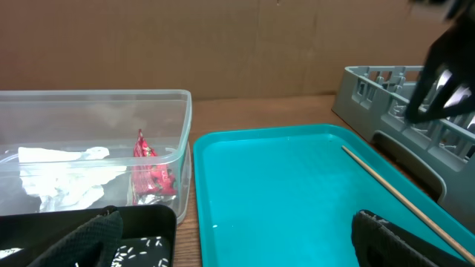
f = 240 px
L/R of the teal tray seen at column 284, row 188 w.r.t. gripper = right
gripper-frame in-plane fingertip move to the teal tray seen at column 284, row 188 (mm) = right 67, down 148
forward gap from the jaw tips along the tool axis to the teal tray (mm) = 205
